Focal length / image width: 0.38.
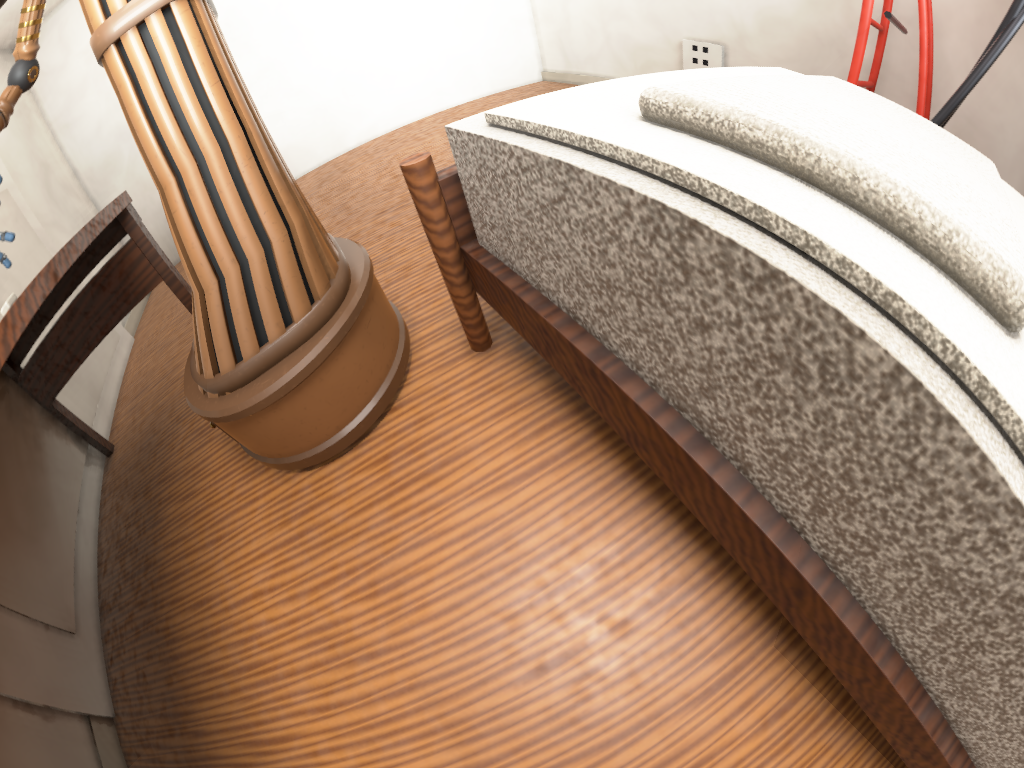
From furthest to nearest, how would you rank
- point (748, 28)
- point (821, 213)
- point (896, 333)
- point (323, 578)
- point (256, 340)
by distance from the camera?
point (748, 28) → point (323, 578) → point (256, 340) → point (821, 213) → point (896, 333)

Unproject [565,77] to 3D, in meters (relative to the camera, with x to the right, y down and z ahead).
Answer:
(0.478, -2.739, 2.688)

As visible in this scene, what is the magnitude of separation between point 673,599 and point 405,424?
674mm

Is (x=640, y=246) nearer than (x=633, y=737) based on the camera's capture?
Yes

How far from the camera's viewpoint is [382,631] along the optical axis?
0.603 meters

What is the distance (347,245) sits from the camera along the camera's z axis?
88.7 cm

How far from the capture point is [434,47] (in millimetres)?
2279

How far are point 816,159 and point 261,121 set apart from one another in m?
0.825

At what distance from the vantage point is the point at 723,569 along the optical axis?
562 millimetres

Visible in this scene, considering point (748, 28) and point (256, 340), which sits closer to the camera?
point (256, 340)

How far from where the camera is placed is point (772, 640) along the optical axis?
461mm

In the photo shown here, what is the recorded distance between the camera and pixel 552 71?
2.782 meters

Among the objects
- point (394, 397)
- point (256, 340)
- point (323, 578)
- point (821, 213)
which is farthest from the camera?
point (394, 397)

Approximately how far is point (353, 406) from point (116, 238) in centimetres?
110.3

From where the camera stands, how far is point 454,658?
55.9 cm

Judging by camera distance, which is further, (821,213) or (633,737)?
(633,737)

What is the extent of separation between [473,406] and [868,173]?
0.811 meters

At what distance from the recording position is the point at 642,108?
33.5 centimetres

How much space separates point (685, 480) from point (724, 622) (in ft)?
1.077

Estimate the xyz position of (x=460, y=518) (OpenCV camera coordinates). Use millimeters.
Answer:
(-100, 262, 720)

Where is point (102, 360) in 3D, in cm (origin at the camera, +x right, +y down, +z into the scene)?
(-223.8, -12.8, 126.3)

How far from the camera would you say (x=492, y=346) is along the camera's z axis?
3.169ft

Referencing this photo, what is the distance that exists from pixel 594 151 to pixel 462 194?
37.6 cm
